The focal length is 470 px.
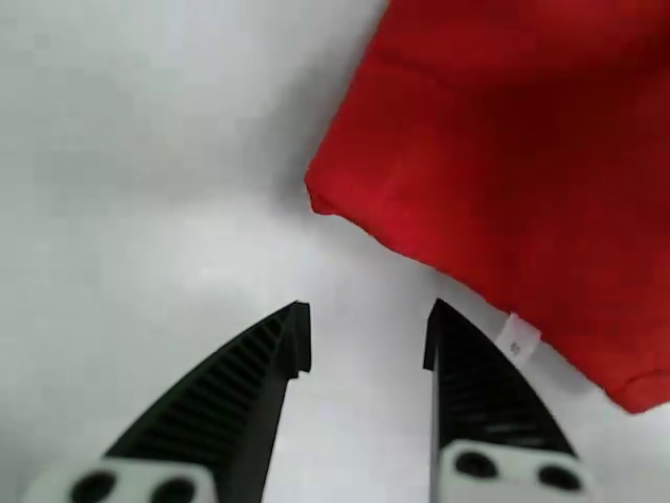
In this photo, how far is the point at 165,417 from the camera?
88 millimetres

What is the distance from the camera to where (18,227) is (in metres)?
0.167

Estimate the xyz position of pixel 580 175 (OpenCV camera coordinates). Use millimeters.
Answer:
(76, -24, 147)

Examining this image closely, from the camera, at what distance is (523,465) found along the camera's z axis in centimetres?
7.4

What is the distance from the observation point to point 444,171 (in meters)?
0.154

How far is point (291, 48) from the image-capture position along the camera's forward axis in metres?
0.143

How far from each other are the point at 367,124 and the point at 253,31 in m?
0.043

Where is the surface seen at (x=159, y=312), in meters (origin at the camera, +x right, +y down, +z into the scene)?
(-0.069, 0.024, 0.185)

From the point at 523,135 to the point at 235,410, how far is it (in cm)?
11.7

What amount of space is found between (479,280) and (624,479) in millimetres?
152

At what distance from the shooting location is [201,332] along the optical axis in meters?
0.189

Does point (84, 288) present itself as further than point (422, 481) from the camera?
No

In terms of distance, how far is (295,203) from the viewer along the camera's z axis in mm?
166

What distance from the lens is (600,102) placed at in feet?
0.456

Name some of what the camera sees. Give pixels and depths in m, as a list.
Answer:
- small white label (518,340): 0.179 m

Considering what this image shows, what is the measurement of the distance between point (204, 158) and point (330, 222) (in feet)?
0.157

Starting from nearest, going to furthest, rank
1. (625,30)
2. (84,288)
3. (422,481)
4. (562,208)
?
(625,30) → (562,208) → (84,288) → (422,481)

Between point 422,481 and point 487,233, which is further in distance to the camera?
point 422,481
